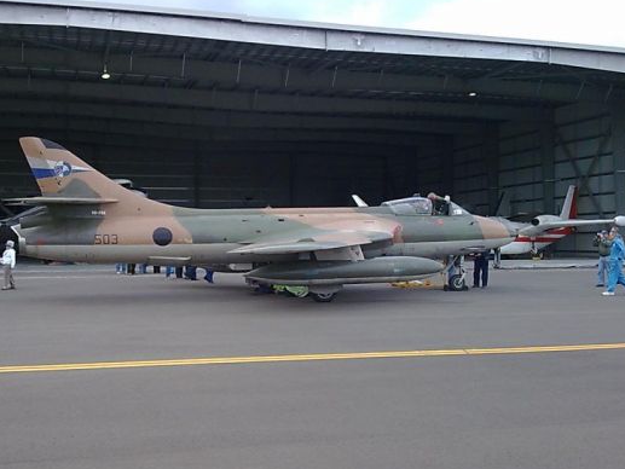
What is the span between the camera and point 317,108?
37736 millimetres

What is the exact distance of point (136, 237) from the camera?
47.2 feet

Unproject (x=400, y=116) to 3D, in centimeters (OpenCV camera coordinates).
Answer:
(592, -792, 4203)

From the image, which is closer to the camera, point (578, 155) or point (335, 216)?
point (335, 216)

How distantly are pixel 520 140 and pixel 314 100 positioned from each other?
15.7m

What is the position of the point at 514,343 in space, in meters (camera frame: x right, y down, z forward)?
(2.92, 1.59, 9.01)

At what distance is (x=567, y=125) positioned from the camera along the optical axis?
132 ft

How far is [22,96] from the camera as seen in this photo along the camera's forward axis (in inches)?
1418

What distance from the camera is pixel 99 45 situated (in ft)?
89.7

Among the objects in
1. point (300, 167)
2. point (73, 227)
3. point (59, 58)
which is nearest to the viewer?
point (73, 227)

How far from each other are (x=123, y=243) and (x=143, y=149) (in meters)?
36.4

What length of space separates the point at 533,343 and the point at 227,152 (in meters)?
44.6

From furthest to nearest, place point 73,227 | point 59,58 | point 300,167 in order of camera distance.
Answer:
point 300,167 → point 59,58 → point 73,227

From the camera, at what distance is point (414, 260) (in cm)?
1440

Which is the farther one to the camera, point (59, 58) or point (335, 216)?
point (59, 58)

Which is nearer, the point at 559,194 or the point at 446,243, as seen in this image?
the point at 446,243

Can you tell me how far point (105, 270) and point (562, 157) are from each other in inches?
1145

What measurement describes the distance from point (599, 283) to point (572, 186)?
1930 cm

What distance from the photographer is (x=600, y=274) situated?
745 inches

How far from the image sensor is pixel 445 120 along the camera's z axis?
1740 inches

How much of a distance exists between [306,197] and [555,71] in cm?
2580

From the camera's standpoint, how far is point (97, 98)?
34660 millimetres

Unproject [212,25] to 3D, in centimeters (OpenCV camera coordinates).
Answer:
(-399, -826, 2457)
